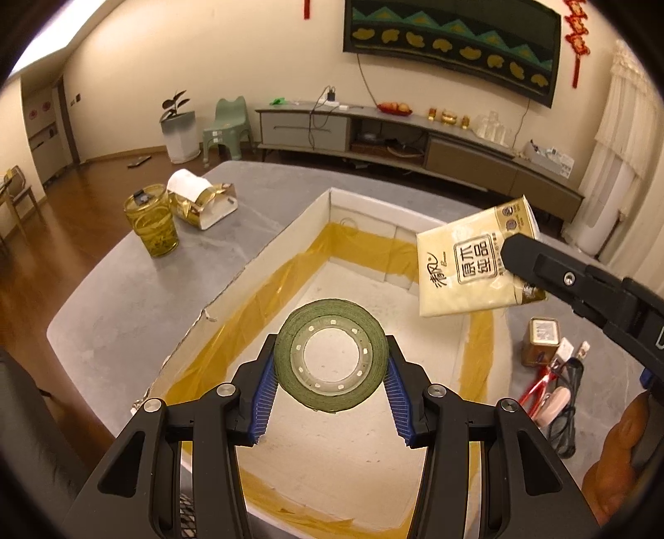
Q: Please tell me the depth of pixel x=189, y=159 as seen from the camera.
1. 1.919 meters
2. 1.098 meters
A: 1. 1.919 meters
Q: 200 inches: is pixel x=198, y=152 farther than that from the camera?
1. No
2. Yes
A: 1. No
